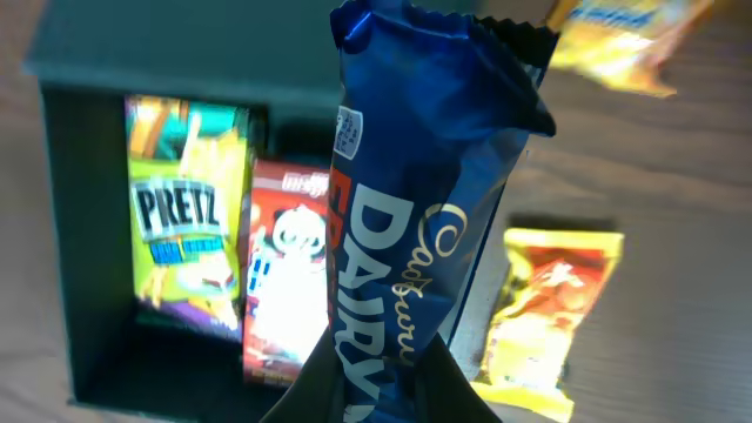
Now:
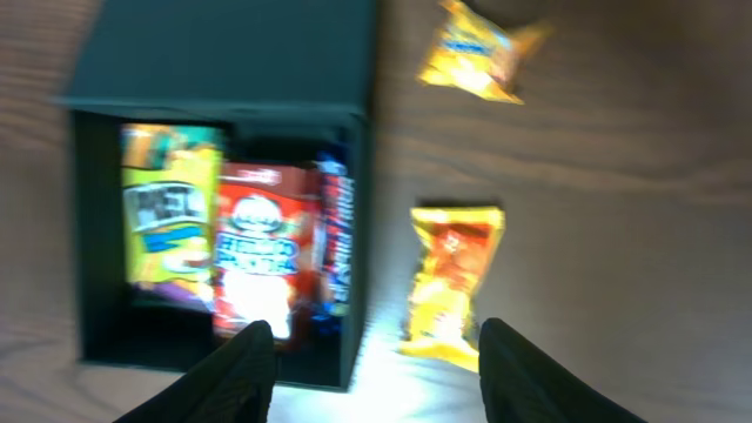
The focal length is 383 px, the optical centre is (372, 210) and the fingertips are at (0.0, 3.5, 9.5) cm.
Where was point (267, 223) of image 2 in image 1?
[315, 245]
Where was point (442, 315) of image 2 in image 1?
[533, 359]
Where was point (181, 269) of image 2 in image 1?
[200, 288]
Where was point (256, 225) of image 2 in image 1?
[301, 247]
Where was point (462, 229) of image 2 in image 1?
[568, 256]
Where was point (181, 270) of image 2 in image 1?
[200, 290]
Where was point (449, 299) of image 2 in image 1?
[546, 341]
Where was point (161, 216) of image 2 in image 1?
[176, 222]
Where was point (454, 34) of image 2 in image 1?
[606, 1]
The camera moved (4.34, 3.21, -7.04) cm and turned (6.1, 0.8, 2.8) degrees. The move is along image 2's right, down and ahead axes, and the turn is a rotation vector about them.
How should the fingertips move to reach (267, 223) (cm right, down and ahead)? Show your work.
Match in image 1: (315, 245)
Lens distortion: small
Without the rotation = (315, 245) rotated by (-6.1, -0.8, -2.8) degrees = (311, 290)
Shift in y = 290 - 223 = 67 px
Pixels from centre = 290 - 210 = 80 px
Depth = (focal length · move down - pixels from centre · move ahead) / shift = (383 · 3.21 - 80 · (-7.04)) / 67 = (1229.43 - (-563.2)) / 67 = 1792.63 / 67 = 26.8 cm
Right of the camera = (x - centre x) · depth / focal length = (267 - 372) · 26.8 / 383 = -7.3 cm
Down from the camera = (y - centre y) · depth / focal length = (223 - 210) · 26.8 / 383 = 0.9 cm
From the fingertips = (right, down, depth) - fingertips = (-7.3, 0.9, 26.8) - (0.0, 3.5, 9.5) = (-7.3, -2.6, 17.3) cm
Between the fingers? no
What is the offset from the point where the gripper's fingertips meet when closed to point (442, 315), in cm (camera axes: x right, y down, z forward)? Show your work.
Match in image 1: (533, 359)
Lens distortion: small
Without the rotation = (533, 359) rotated by (-6.1, -0.8, -2.8) degrees = (543, 399)
Shift in x = 543 - 442 = 101 px
Pixels from centre = 543 - 372 = 171 px
Depth = (focal length · move right - pixels from centre · move ahead) / shift = (383 · 4.34 - 171 · (-7.04)) / 101 = (1662.22 - (-1203.84)) / 101 = 2866.06 / 101 = 28.4 cm
Right of the camera = (x - centre x) · depth / focal length = (442 - 372) · 28.4 / 383 = 5.2 cm
Down from the camera = (y - centre y) · depth / focal length = (315 - 210) · 28.4 / 383 = 7.8 cm
From the fingertips = (right, down, depth) - fingertips = (5.2, 7.8, 28.4) - (0.0, 3.5, 9.5) = (5.2, 4.3, 18.9) cm
Between the fingers? no
